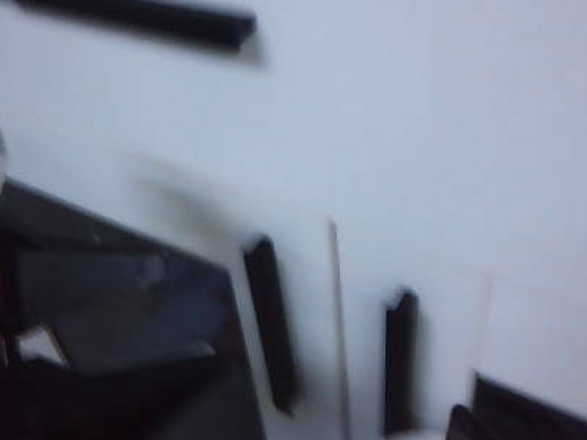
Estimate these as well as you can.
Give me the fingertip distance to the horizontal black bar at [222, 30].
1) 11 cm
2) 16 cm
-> 2
